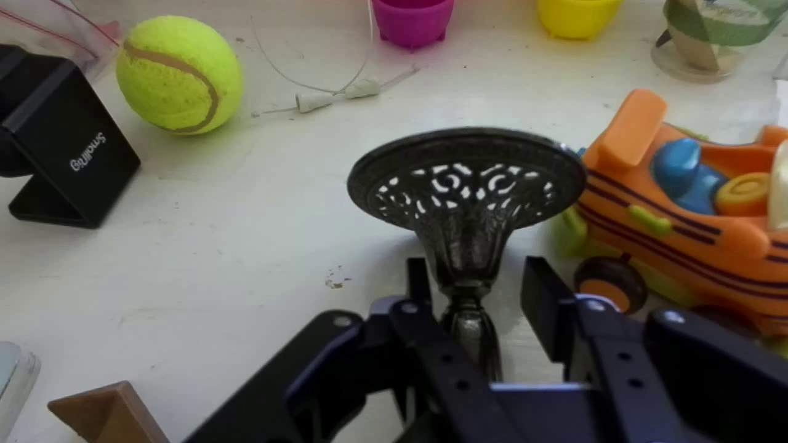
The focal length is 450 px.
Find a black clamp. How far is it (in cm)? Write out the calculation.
Location: (74, 147)
Opposite edges: (70, 60), (70, 226)
Span in pixels = 226 − 60 = 166 px
True span ≈ 8.2 cm
Depth = focal length × true span ÷ span in pixels = 450 × 8.2 ÷ 166 = 22.2 cm
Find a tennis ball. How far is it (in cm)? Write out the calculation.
Location: (178, 74)
Opposite edges: (155, 126), (206, 24)
Span in pixels = √((206 − 155)² + (126 − 24)²) = 114 px
True span ≈ 6.2 cm
Depth = focal length × true span ÷ span in pixels = 450 × 6.2 ÷ 114 = 24.5 cm
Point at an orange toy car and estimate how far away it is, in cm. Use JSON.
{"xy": [689, 227], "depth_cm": 17.1}
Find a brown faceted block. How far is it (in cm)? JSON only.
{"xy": [108, 412], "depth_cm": 16.3}
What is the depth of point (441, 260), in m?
0.164
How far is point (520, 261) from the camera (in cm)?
21.7
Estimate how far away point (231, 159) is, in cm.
26.4
